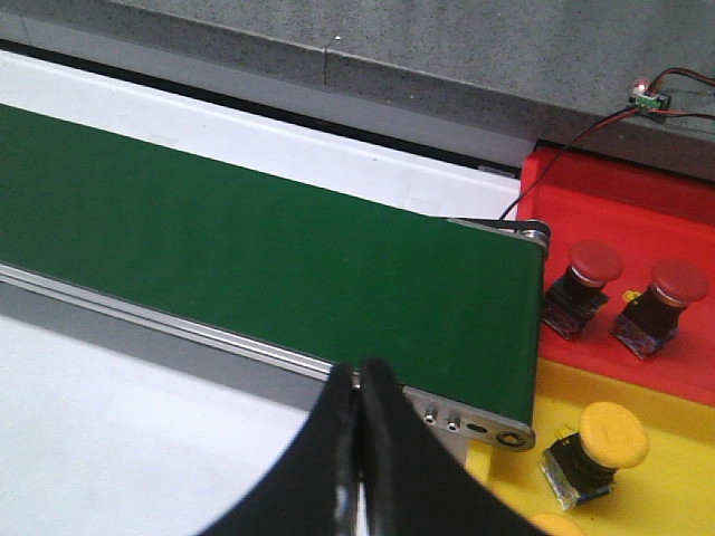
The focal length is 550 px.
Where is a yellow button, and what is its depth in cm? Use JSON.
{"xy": [615, 438], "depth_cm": 30.2}
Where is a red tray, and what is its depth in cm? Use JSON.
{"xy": [651, 214], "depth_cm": 54.4}
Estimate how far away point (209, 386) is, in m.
0.390
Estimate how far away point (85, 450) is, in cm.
35.4
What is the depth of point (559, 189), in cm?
56.0
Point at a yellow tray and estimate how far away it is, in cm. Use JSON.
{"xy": [664, 496], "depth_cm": 35.8}
